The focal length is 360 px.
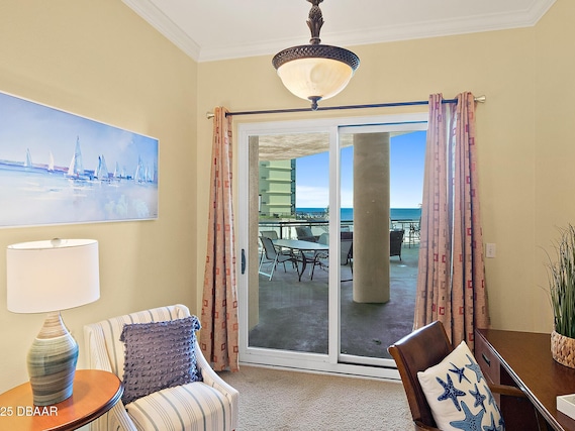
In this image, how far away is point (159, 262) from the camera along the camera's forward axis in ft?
9.41

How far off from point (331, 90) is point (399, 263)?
6.40ft

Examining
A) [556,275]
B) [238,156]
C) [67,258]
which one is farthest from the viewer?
[238,156]

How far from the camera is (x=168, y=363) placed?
6.72 ft

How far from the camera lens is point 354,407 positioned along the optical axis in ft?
8.57

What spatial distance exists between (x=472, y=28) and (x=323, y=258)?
7.22 feet

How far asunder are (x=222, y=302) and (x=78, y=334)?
120 centimetres

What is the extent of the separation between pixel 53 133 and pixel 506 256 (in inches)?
122

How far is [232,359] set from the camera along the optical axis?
312 cm

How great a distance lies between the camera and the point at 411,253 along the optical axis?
306cm

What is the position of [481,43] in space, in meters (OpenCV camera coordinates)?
(1.50, -1.33, 2.71)

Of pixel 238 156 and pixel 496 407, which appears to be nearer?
pixel 496 407

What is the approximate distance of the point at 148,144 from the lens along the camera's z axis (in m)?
2.67

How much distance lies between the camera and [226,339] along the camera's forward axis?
317cm

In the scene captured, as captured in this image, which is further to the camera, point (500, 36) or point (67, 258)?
point (500, 36)

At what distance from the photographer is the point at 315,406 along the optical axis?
2.64 meters

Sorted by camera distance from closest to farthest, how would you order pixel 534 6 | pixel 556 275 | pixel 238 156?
pixel 556 275, pixel 534 6, pixel 238 156

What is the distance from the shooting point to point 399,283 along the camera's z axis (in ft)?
10.4

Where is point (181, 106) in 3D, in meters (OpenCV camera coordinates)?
(-0.91, -0.94, 3.12)

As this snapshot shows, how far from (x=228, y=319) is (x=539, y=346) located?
2.24 m

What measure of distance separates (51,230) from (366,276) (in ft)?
7.91

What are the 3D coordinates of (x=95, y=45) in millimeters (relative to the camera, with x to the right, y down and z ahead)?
(-1180, -1045, 2243)

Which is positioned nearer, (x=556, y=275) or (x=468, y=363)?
(x=468, y=363)
